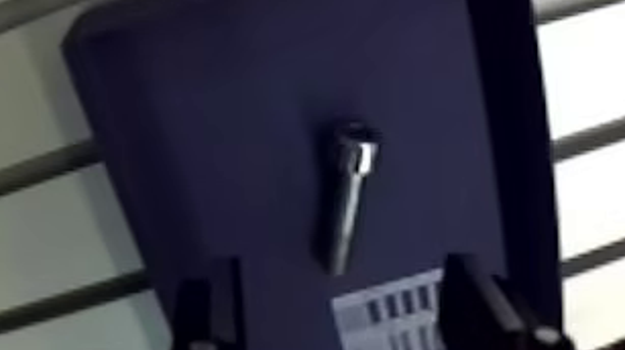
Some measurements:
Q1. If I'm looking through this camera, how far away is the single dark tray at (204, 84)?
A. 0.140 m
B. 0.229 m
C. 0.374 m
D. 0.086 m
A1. B

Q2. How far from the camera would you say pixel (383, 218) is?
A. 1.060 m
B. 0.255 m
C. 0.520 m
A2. B

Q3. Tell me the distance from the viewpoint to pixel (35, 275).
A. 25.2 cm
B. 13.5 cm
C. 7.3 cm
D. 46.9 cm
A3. A

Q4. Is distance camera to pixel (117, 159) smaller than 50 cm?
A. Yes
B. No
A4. A

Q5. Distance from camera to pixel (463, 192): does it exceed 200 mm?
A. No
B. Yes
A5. B

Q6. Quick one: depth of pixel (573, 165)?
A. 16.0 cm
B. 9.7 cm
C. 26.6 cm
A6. C

